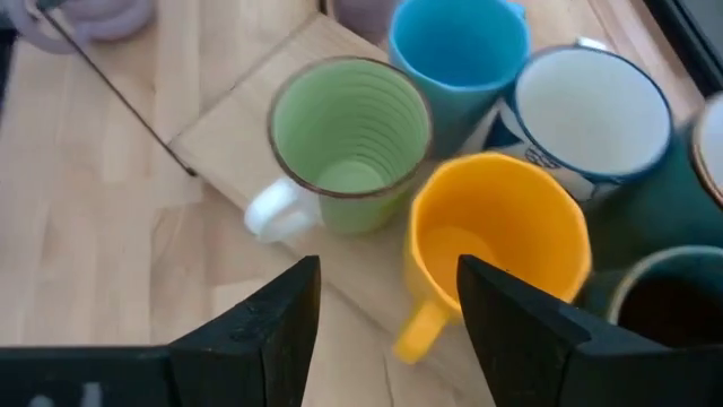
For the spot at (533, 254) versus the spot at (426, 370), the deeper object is the spot at (426, 370).
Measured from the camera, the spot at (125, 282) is 30.8 cm away.
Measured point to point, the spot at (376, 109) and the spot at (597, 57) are 13.2 cm apart.
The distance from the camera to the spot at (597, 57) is 21.2 cm.
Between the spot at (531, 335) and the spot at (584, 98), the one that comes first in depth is the spot at (531, 335).
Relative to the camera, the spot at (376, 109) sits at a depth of 22.7 cm.
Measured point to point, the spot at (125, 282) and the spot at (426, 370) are 26.0 cm apart.
